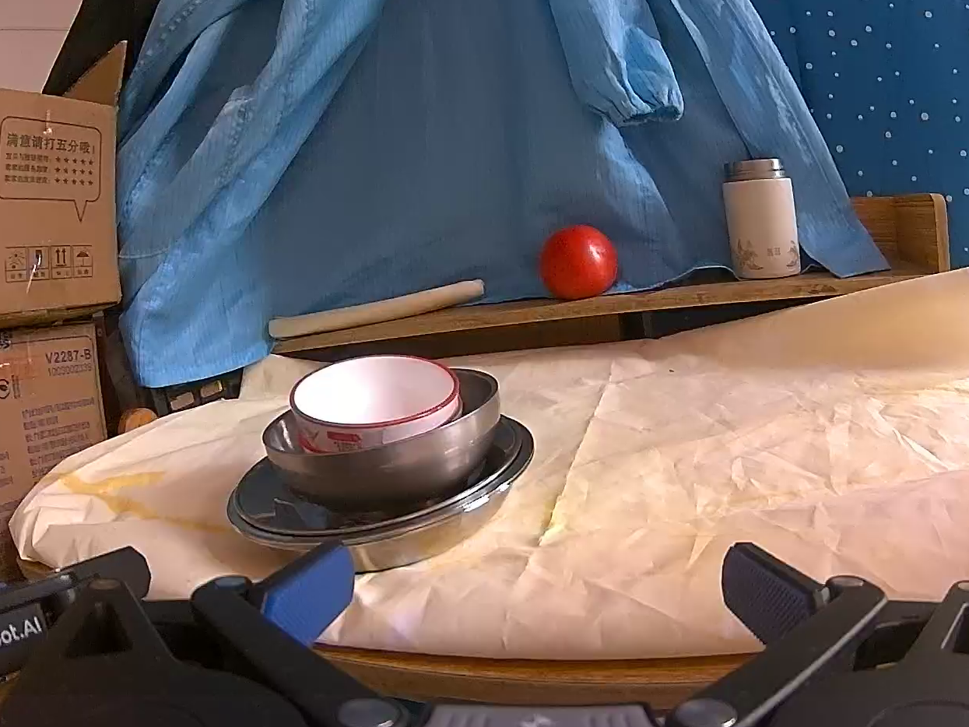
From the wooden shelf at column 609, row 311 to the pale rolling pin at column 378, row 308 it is 24 cm.
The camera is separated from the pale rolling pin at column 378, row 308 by 57 cm.
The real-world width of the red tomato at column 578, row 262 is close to 7 cm.
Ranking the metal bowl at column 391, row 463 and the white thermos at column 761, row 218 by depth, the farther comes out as the white thermos.
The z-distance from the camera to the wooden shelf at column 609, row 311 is 50 cm.
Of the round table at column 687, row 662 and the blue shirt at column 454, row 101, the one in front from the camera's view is the round table.
